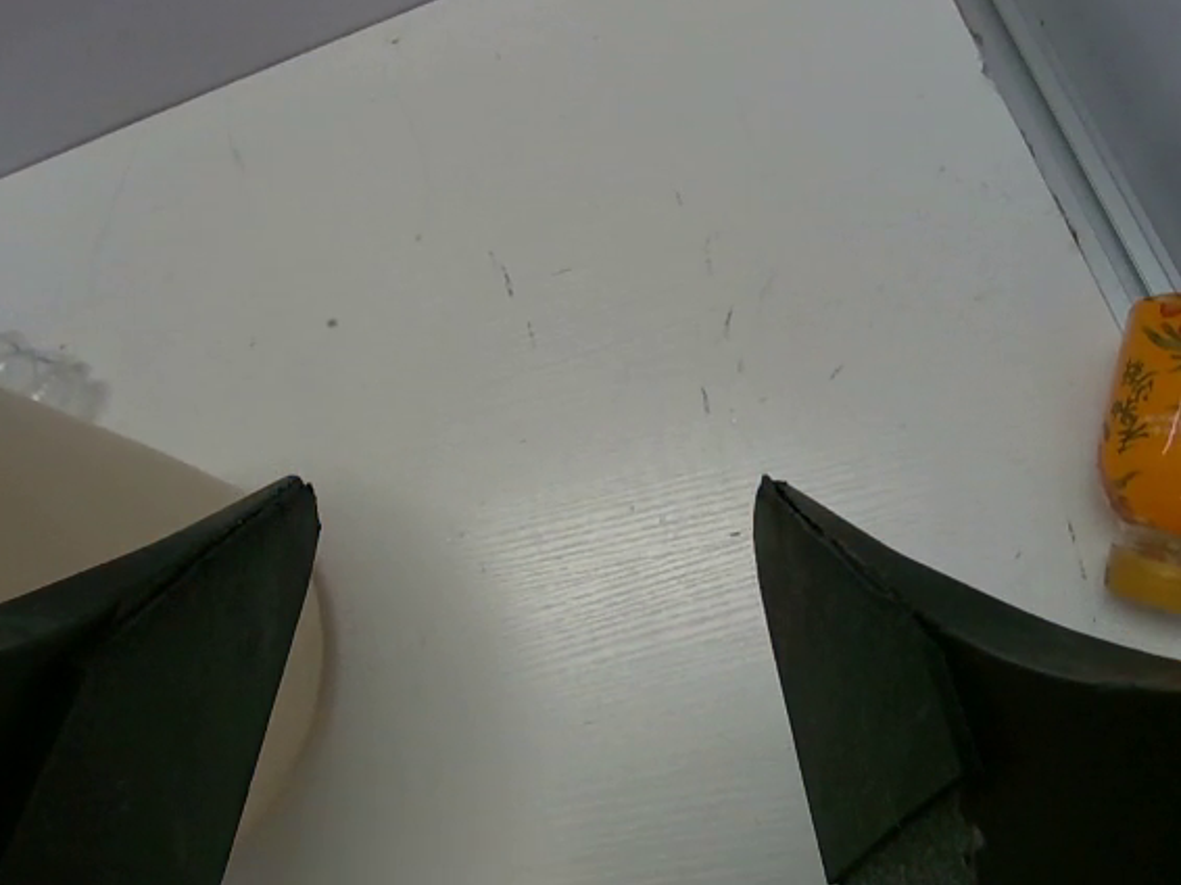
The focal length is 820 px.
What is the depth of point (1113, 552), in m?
0.319
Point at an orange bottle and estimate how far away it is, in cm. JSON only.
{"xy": [1167, 439], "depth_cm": 29.6}
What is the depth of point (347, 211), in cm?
51.4
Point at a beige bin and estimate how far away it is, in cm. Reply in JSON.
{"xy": [21, 495], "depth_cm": 25.6}
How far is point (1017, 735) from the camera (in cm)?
6.3
